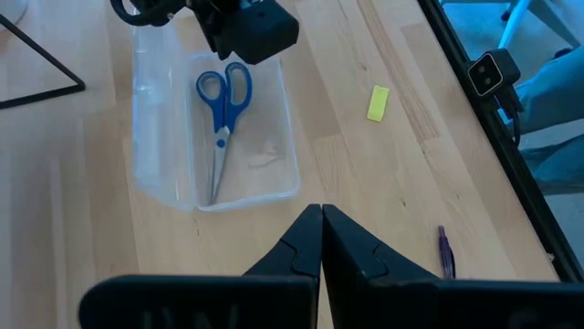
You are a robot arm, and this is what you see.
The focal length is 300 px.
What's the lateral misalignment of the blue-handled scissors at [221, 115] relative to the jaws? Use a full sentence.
I need to move sideways to line up with the blue-handled scissors at [221, 115], and the move is 4.3 inches to the left.
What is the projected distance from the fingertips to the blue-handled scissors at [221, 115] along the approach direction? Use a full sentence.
The along-axis distance from the fingertips to the blue-handled scissors at [221, 115] works out to 11.8 inches.
